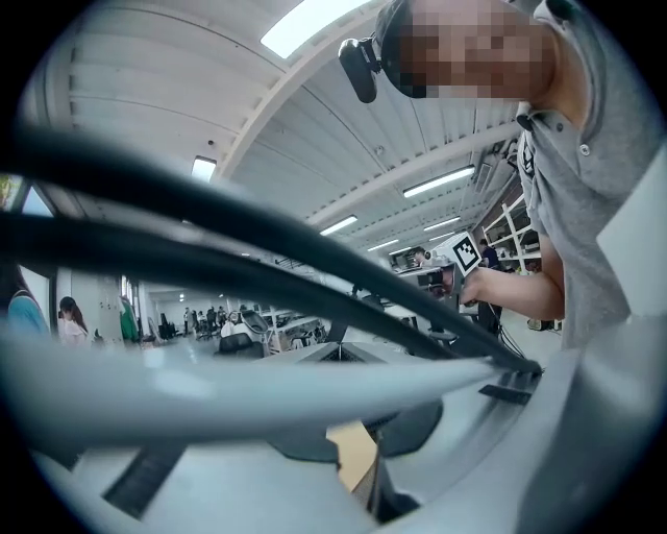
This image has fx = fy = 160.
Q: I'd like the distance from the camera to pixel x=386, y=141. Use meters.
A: 1.68 metres
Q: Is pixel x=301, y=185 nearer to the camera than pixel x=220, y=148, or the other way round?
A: Pixel x=220, y=148
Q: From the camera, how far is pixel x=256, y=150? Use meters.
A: 1.41 metres
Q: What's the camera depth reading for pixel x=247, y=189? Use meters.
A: 1.97 metres
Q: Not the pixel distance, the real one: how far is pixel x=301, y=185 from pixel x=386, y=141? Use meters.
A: 1.36 metres
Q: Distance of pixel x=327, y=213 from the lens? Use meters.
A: 3.13 metres
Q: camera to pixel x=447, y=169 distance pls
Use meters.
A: 2.34 metres
